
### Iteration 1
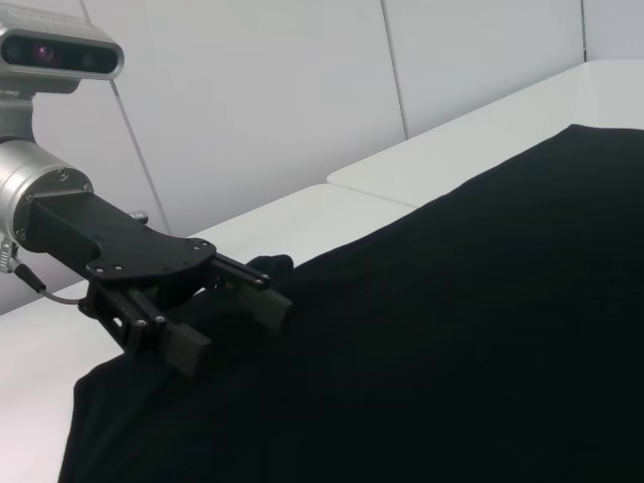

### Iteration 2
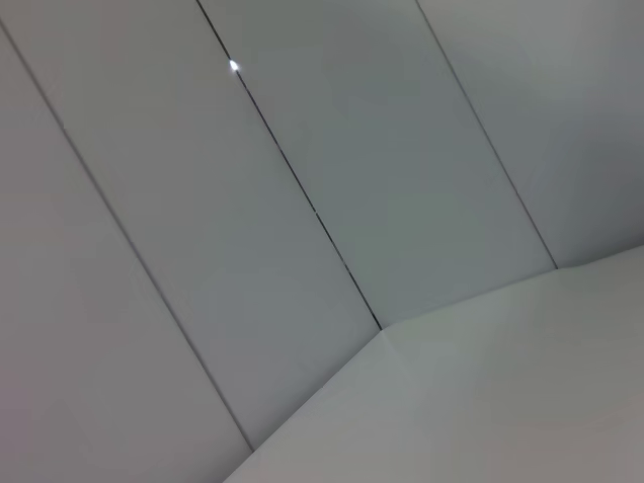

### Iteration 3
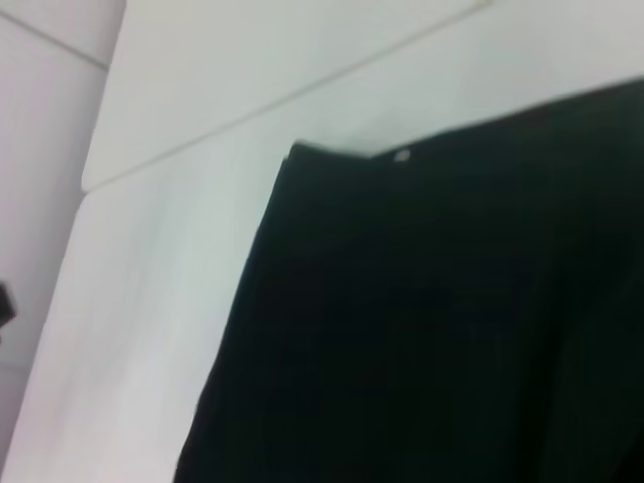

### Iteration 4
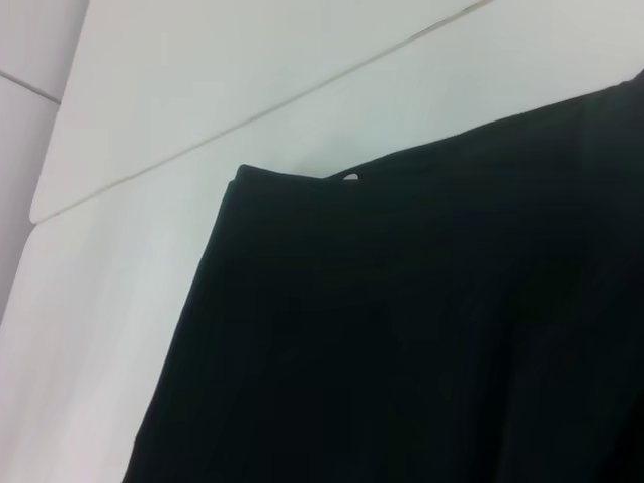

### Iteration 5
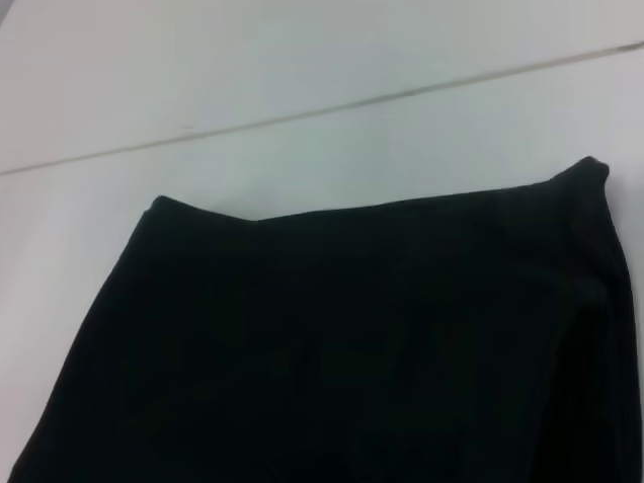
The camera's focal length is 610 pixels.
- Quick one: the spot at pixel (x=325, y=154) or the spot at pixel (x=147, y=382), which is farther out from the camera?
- the spot at pixel (x=325, y=154)
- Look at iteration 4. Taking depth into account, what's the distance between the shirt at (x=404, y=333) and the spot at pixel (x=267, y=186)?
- roughly 4.2 inches
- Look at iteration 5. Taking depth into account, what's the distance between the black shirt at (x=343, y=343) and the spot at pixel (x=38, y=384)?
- roughly 8.5 inches
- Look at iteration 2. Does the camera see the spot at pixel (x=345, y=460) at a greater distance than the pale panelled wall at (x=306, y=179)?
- no
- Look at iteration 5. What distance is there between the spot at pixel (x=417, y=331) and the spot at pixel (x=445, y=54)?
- roughly 6.6 inches
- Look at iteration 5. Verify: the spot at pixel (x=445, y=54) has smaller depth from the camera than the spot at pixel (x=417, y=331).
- no
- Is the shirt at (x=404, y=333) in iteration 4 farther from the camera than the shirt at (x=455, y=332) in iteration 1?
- no
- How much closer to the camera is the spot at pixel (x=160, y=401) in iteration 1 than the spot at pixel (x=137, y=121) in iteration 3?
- 9.4 inches
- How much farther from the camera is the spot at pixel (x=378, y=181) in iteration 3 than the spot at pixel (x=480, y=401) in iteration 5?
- 4.0 inches
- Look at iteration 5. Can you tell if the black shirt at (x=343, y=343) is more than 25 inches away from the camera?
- no
